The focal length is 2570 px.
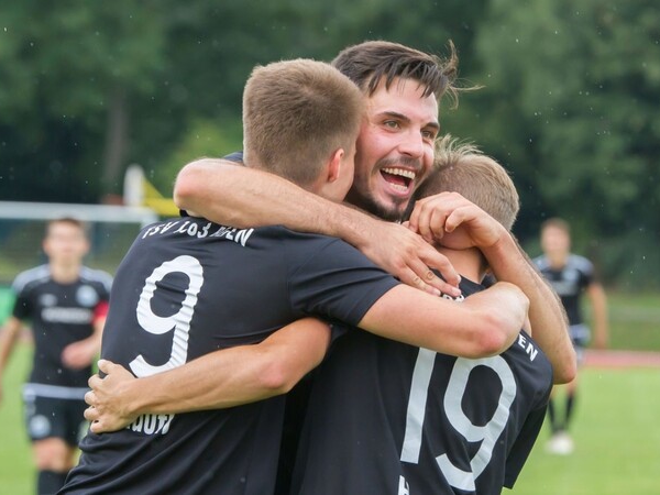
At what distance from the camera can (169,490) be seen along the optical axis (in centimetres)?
604

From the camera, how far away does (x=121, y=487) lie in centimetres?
614

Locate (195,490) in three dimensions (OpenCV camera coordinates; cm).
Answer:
(-31, 56, 599)

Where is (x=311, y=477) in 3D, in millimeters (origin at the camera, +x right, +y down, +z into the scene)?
(-43, 544, 6079)

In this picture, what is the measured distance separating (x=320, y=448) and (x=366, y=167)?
134 centimetres

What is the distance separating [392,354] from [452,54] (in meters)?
1.74

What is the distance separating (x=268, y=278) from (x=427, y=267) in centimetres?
44

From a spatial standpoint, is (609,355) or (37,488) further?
(609,355)

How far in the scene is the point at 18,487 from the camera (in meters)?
20.1

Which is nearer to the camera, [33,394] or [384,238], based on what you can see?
[384,238]

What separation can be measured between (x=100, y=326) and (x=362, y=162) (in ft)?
37.5

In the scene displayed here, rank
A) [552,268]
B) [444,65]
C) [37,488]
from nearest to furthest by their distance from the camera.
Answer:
[444,65] < [37,488] < [552,268]

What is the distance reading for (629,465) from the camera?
78.1ft

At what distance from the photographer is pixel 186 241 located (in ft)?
20.6

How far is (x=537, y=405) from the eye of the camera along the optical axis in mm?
6841

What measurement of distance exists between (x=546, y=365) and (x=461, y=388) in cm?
60

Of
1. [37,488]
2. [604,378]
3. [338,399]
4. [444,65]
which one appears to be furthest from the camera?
[604,378]

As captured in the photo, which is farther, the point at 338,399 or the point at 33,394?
the point at 33,394

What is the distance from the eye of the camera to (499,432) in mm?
6456

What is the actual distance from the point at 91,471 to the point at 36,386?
11.8 meters

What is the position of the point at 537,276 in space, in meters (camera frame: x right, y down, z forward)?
(0.56, 0.08, 6.98)

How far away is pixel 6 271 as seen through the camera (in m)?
53.6

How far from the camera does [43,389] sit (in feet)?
58.9
